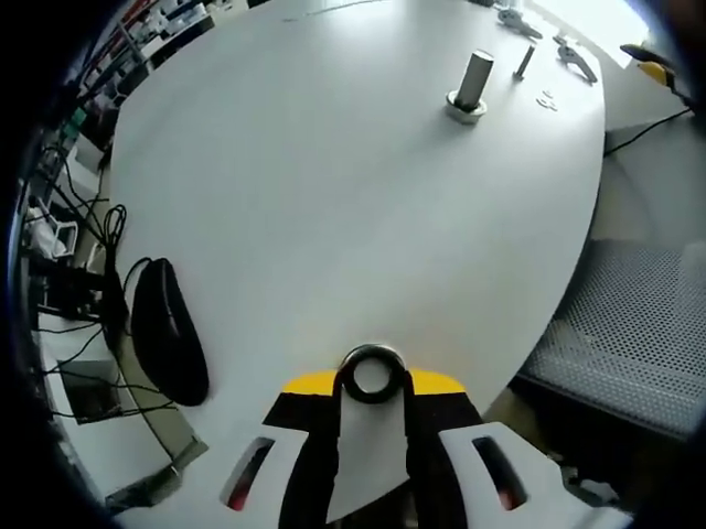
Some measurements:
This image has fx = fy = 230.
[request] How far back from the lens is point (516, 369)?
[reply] around 11.9 centimetres
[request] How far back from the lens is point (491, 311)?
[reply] around 12.8 centimetres
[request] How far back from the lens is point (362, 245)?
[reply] around 13.7 centimetres
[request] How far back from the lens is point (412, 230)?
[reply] around 13.8 centimetres
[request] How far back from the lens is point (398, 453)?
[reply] around 11.0 centimetres
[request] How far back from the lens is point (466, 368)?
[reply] around 12.1 centimetres
